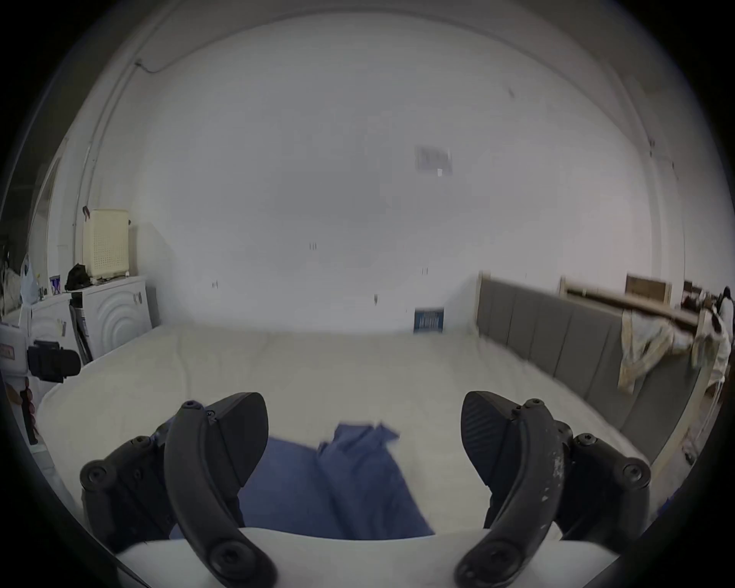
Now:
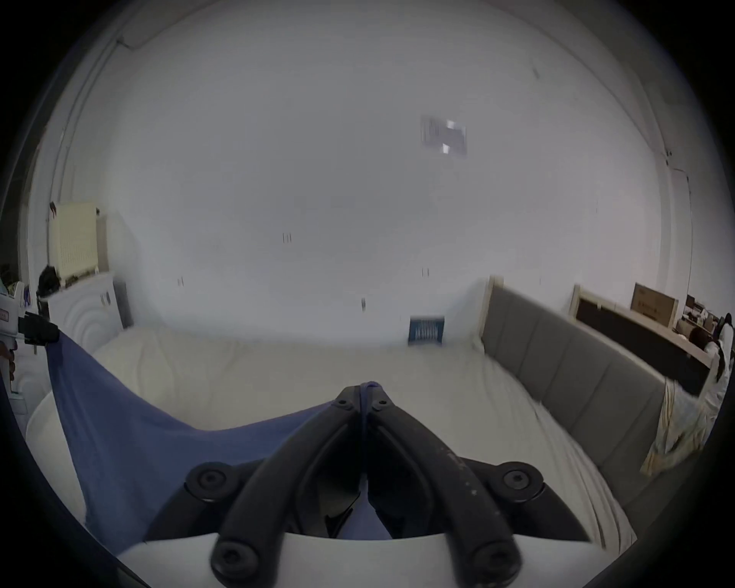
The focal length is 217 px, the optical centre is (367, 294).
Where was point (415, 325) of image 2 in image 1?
[419, 316]
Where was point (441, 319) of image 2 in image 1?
[441, 310]
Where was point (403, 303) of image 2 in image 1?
[407, 297]
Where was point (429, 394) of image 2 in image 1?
[433, 359]
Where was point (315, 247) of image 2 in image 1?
[336, 252]
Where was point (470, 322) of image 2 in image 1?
[466, 312]
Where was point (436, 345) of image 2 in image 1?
[438, 332]
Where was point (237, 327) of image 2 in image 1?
[267, 322]
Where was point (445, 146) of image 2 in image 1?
[439, 169]
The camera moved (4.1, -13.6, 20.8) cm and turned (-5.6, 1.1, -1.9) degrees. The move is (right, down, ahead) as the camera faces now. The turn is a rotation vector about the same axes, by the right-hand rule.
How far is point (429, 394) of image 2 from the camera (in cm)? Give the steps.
Match in image 1: (433, 359)
Lens distortion: too large to triangulate
Depth ≈ 64.7 cm
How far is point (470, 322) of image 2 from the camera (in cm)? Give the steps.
Match in image 1: (466, 312)
Lens distortion: too large to triangulate
Depth ≈ 102.8 cm
